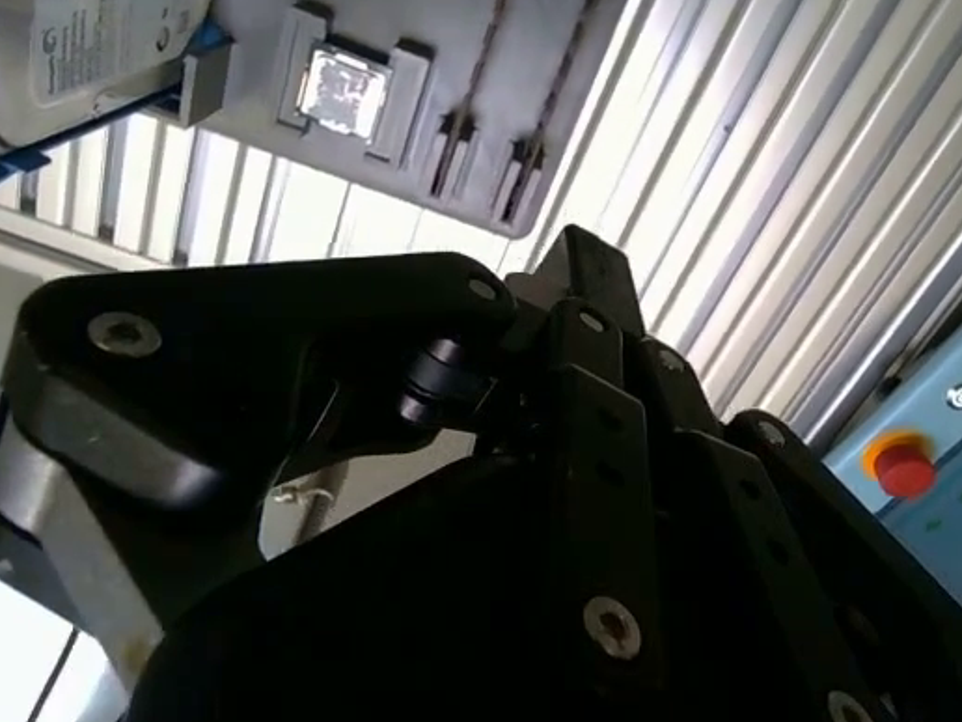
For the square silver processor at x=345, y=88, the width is 0.036m.
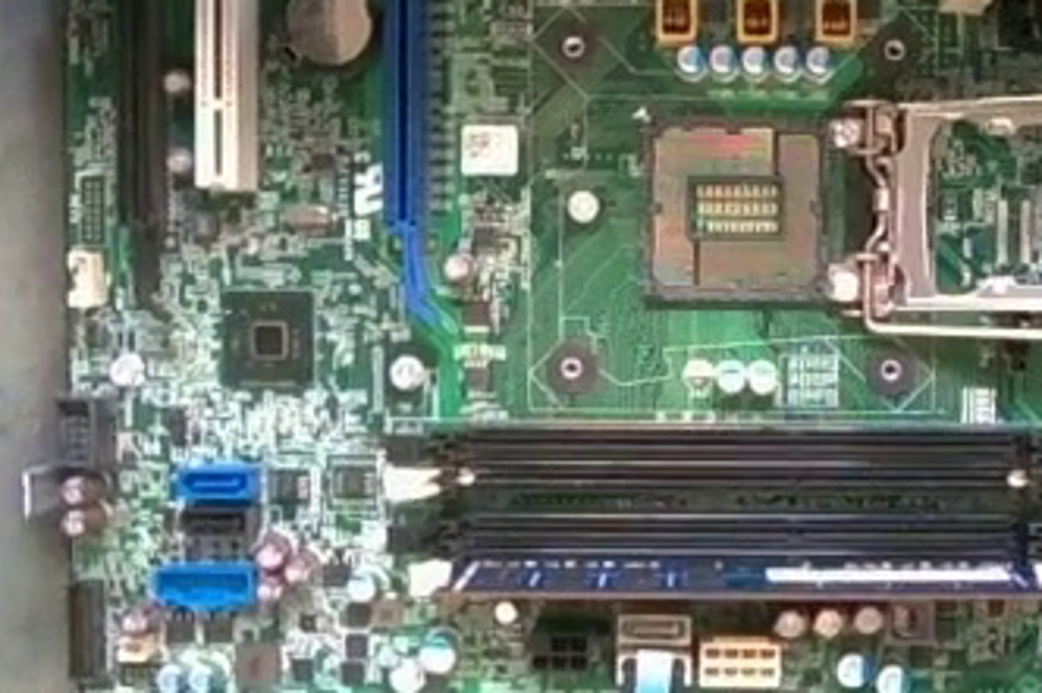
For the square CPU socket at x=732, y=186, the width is 0.039m.
